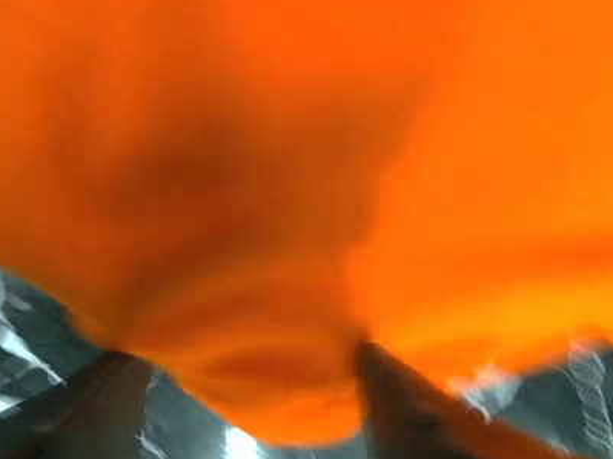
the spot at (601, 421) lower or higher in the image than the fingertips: lower
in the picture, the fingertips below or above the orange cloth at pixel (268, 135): below
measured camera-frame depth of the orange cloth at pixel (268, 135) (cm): 14
